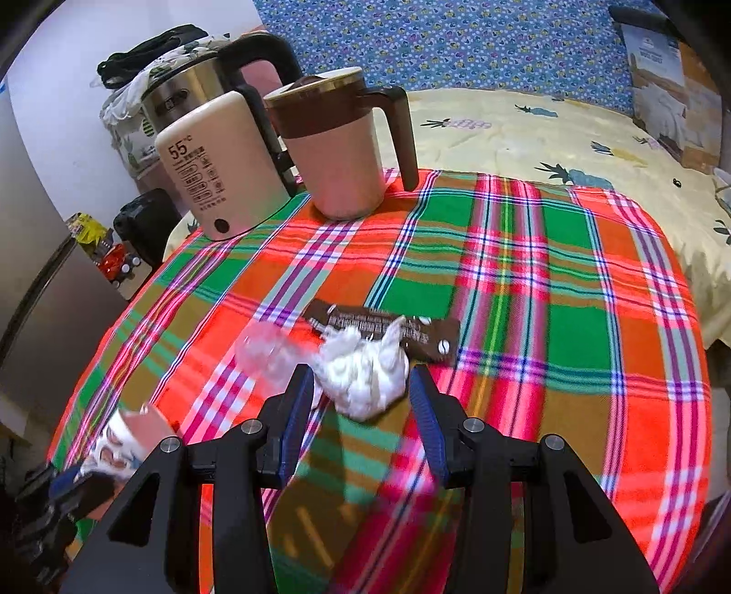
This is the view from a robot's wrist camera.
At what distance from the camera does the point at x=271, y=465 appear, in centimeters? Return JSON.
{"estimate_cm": 6.5}
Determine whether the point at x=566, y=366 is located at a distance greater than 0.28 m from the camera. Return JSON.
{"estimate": false}
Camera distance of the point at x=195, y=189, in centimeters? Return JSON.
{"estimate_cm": 25.6}
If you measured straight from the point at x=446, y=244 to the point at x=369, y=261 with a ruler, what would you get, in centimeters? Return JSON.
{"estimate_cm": 5.8}
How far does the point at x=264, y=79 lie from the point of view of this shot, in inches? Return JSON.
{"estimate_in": 39.6}
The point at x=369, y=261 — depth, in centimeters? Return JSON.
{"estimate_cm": 20.7}
